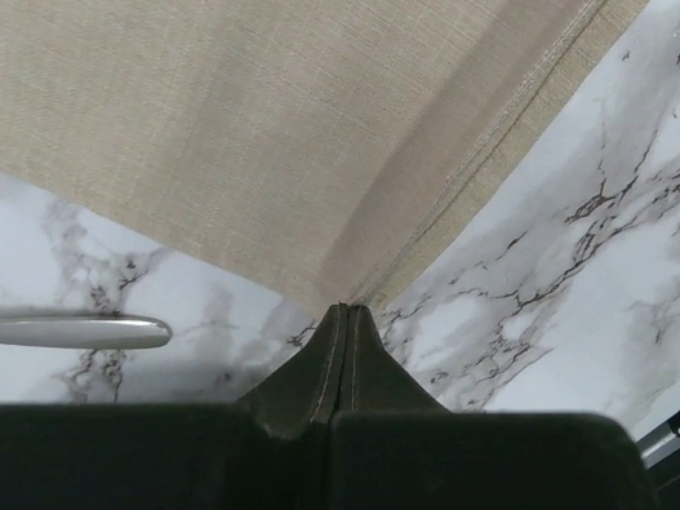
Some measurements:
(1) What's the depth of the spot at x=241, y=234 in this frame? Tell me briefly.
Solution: Its depth is about 17.3 cm.
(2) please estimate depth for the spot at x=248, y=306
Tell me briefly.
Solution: Looks like 19.0 cm.
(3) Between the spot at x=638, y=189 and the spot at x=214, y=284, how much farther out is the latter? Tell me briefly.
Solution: The gap is 3.4 cm.
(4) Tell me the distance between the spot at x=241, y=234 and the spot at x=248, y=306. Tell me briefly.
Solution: Roughly 3.1 cm in a straight line.
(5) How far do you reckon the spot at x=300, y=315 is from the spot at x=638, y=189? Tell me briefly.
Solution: About 12.3 cm.
